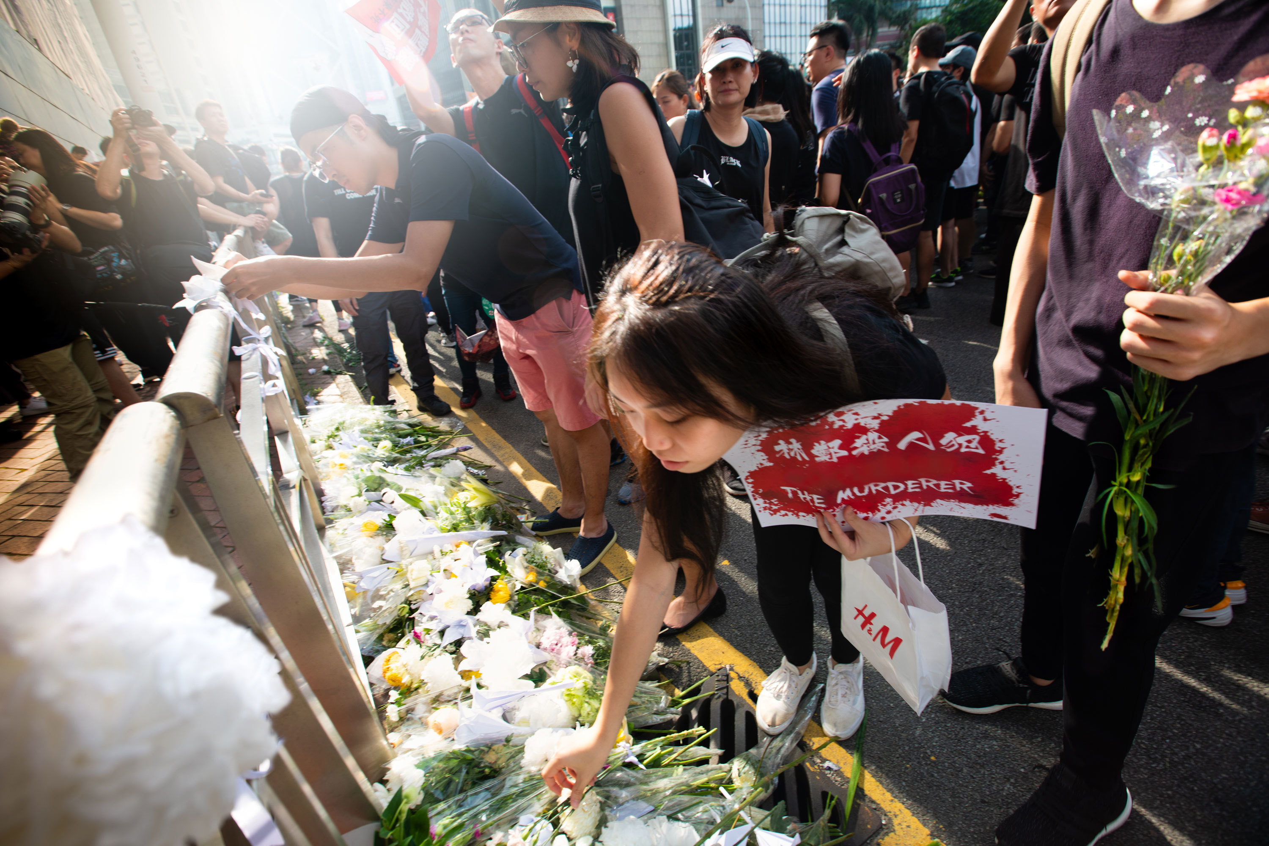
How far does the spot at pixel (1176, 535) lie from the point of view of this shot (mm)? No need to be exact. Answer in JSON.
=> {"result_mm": 966}
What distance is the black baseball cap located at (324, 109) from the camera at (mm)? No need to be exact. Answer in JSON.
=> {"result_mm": 1659}
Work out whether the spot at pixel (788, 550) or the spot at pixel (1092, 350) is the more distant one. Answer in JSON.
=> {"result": "spot at pixel (788, 550)"}
